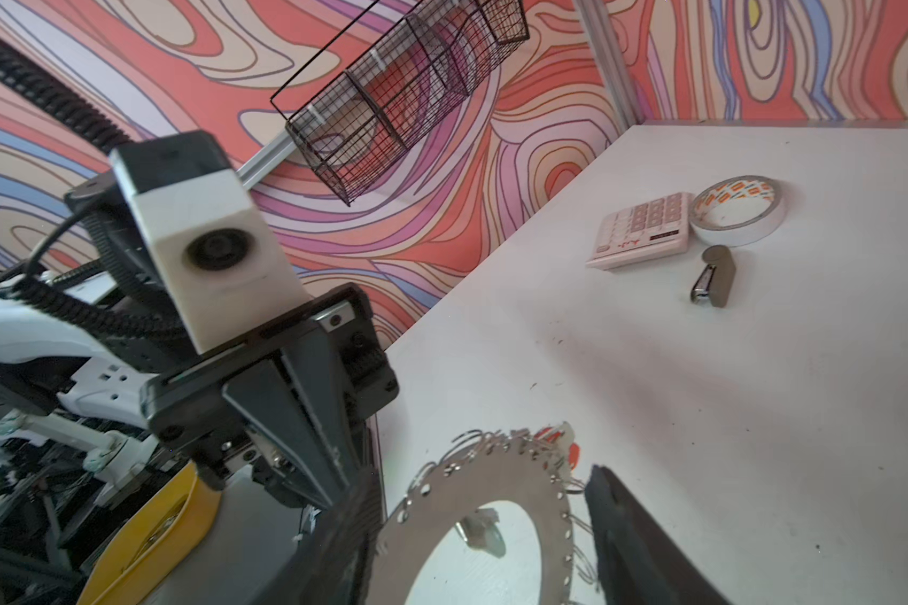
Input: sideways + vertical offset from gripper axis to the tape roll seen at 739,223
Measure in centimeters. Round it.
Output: right 29 centimetres, down 3 centimetres
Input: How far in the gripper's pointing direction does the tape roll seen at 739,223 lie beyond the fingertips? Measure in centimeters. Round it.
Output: 31 centimetres
